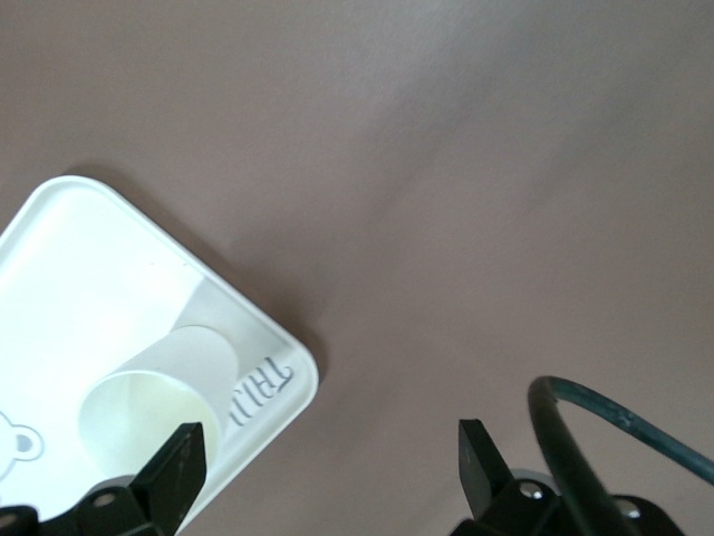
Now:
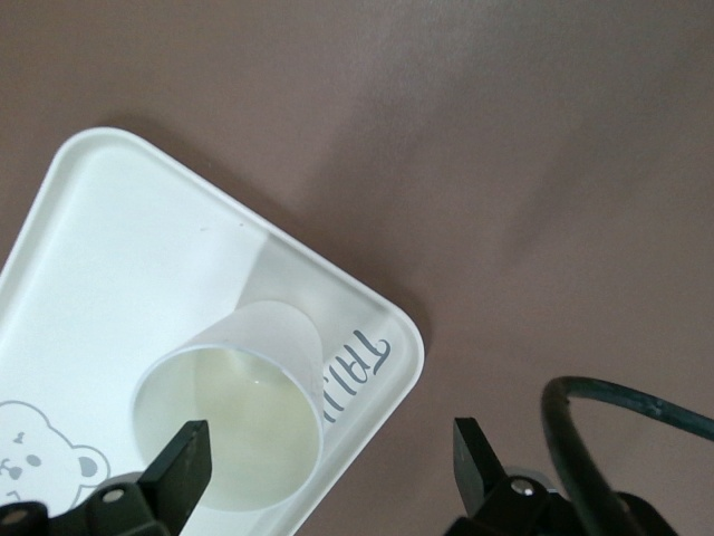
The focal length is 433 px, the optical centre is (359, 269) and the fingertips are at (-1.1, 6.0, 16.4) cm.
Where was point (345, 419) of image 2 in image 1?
[251, 425]
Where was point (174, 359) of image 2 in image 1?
[115, 378]
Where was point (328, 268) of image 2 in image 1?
[249, 309]
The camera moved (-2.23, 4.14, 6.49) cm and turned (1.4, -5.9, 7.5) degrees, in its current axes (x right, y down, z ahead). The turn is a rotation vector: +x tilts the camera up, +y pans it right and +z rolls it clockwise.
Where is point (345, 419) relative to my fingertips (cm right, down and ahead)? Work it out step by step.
In image 1: (251, 425)
Lens distortion: small
Without the rotation = (251, 425) rotated by (-1.4, 5.9, -7.5) degrees = (318, 444)
Disparity in x = 318 - 345 = -27 px
Pixels from centre = 318 - 359 = -41 px
Depth = (focal length * move right - pixels from centre * move ahead) / disparity = (433 * (-2.23) - (-41) * 6.49) / (-27) = (-965.59 - (-266.09)) / (-27) = -699.5 / (-27) = 25.9 cm
Right of the camera = (x - centre x) * depth / focal length = (345 - 359) * 25.9 / 433 = -0.8 cm
Down from the camera = (y - centre y) * depth / focal length = (419 - 269) * 25.9 / 433 = 9.0 cm
Offset = (right, down, depth) - fingertips = (-0.8, 9.0, 25.9) - (-1.1, 6.0, 16.4) = (0.3, 3.0, 9.5) cm
Between the fingers? no
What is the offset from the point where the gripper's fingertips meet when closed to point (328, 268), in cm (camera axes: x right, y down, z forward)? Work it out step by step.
In image 1: (249, 309)
Lens distortion: small
Without the rotation = (249, 309) rotated by (-1.4, 5.9, -7.5) degrees = (302, 330)
Disparity in y = 330 - 268 = 62 px
Pixels from centre = 330 - 269 = 61 px
Depth = (focal length * move down - pixels from centre * move ahead) / disparity = (433 * 4.14 - 61 * 6.49) / 62 = (1792.62 - 395.89) / 62 = 1396.73 / 62 = 22.5 cm
Right of the camera = (x - centre x) * depth / focal length = (328 - 359) * 22.5 / 433 = -1.6 cm
Down from the camera = (y - centre y) * depth / focal length = (268 - 269) * 22.5 / 433 = -0.1 cm
Offset = (right, down, depth) - fingertips = (-1.6, -0.1, 22.5) - (-1.1, 6.0, 16.4) = (-0.5, -6.1, 6.1) cm
Between the fingers? no
